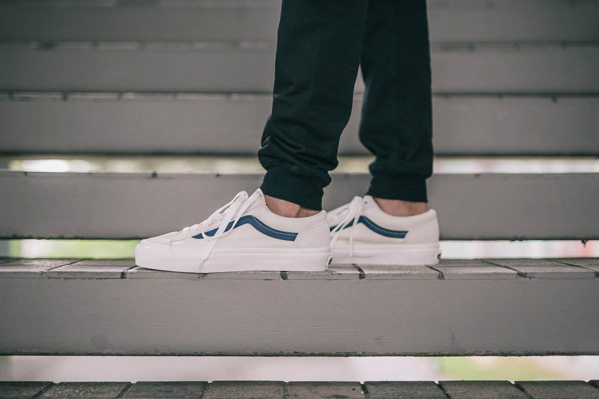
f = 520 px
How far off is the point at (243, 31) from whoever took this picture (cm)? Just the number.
121.6
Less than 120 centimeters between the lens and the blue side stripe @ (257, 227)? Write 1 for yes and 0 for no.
1
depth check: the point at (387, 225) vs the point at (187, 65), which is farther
point at (187, 65)
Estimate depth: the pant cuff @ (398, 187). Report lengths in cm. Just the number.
87.3
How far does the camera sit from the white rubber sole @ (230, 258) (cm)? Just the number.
75.9
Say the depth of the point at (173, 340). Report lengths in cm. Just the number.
74.1
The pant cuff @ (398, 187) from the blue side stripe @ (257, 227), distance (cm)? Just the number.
25.9
